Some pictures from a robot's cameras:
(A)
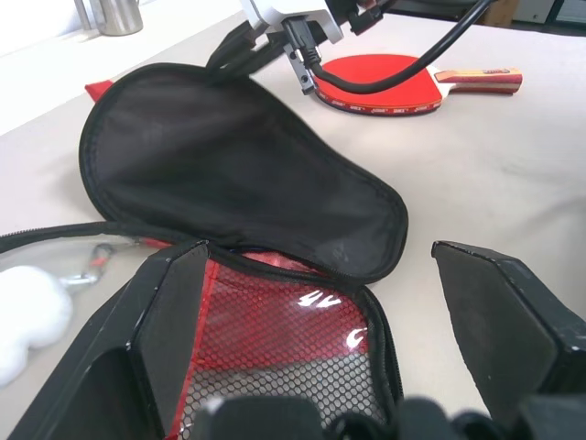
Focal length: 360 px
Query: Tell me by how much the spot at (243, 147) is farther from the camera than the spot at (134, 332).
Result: ~24.2 centimetres.
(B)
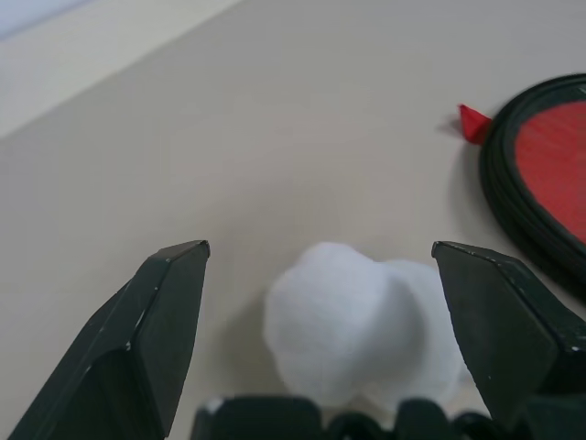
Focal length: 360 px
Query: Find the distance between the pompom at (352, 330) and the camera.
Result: ~10.2 centimetres.
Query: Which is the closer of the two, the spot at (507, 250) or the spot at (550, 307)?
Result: The spot at (550, 307).
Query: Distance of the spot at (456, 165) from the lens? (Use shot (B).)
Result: ~19.7 centimetres.
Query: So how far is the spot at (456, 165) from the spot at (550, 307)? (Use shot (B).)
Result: ~14.8 centimetres.
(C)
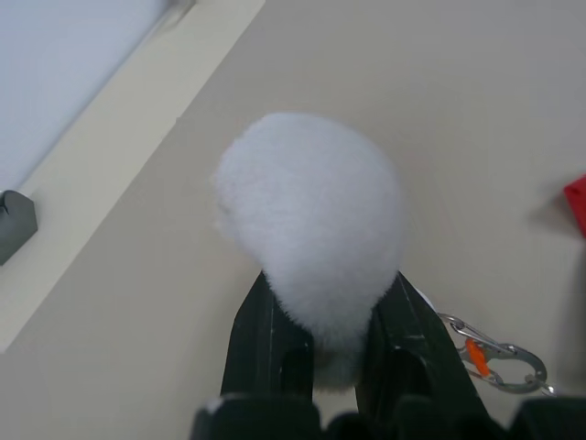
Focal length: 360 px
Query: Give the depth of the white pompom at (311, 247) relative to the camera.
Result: ~6.4 centimetres.
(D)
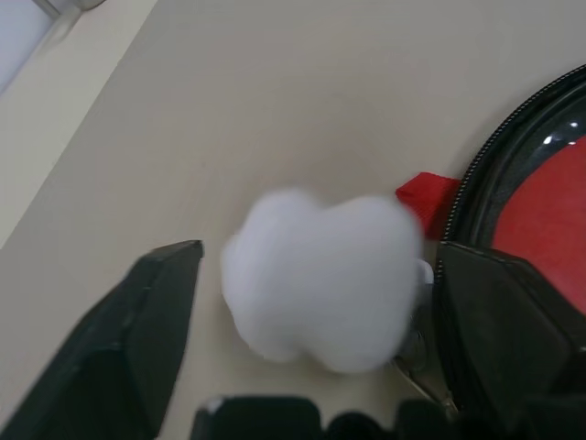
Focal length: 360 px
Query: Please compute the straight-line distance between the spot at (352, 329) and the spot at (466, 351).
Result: ~2.9 centimetres.
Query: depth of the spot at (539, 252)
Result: ~10.9 centimetres.
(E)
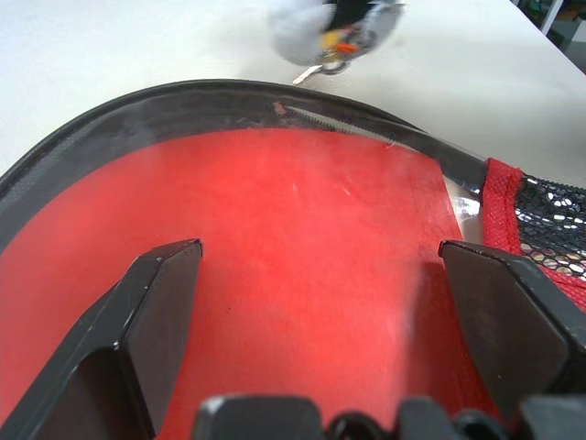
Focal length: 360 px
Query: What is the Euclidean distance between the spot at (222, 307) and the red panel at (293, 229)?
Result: ~3.3 centimetres.
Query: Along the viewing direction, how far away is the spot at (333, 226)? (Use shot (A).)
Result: ~27.6 centimetres.
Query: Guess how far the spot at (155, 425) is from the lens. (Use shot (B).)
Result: ~6.6 centimetres.
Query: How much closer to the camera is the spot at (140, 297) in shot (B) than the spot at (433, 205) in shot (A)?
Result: 23.4 centimetres.
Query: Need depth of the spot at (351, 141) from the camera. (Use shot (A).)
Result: ~37.1 centimetres.
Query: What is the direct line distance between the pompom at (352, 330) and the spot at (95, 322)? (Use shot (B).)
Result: ~6.6 centimetres.
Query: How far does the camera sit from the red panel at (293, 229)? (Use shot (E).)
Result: ~11.4 centimetres.
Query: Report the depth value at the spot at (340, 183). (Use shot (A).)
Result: ~30.4 centimetres.
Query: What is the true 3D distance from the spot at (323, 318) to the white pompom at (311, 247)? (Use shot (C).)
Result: ~1.3 centimetres.
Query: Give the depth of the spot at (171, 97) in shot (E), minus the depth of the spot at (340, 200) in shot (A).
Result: -14.6 centimetres.
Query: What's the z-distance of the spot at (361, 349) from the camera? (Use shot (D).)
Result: ~9.9 centimetres.
